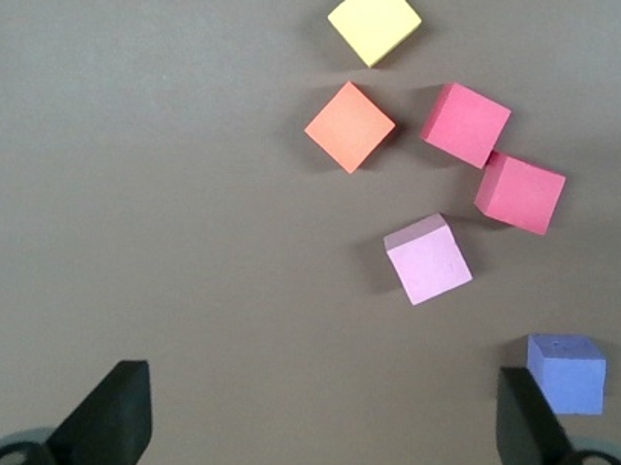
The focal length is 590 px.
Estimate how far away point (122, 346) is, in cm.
63.6
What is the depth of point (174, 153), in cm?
60.9
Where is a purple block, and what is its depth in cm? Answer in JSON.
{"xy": [568, 372], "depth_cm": 57.8}
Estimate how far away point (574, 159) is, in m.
0.610
